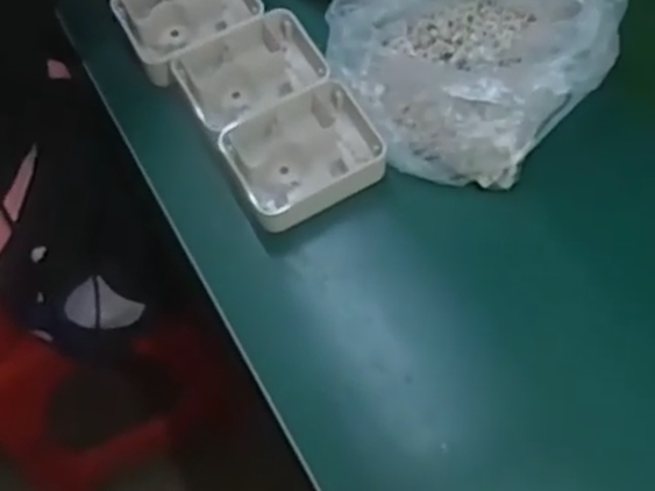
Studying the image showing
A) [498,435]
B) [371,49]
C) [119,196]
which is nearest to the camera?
[498,435]

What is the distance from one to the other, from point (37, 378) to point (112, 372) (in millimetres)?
109

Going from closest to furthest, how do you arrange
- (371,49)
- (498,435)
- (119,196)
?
1. (498,435)
2. (371,49)
3. (119,196)

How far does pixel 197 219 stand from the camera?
767mm

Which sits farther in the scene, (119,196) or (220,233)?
(119,196)

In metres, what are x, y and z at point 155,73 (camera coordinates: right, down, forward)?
(-0.158, -0.160, 0.794)

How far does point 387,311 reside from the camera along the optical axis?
734 mm

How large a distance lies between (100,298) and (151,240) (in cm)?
8.4

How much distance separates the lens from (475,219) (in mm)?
750

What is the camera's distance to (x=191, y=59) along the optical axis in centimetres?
78.8

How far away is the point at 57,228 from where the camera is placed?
885 millimetres

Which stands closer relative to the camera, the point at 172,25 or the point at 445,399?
the point at 445,399

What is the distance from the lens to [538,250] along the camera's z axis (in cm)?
73.4

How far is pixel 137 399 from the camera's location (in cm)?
119.8

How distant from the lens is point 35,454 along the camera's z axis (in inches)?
45.95

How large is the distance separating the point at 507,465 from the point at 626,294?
0.178 meters

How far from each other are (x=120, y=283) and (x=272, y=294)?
269mm

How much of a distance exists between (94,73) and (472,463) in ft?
1.656

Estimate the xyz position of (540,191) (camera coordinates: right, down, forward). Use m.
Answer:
(0.192, -0.049, 0.744)

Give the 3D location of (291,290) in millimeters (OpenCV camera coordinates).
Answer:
(-30, 39, 745)

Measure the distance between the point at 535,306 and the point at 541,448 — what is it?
0.393ft

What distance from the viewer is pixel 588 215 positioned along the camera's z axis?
2.393 ft
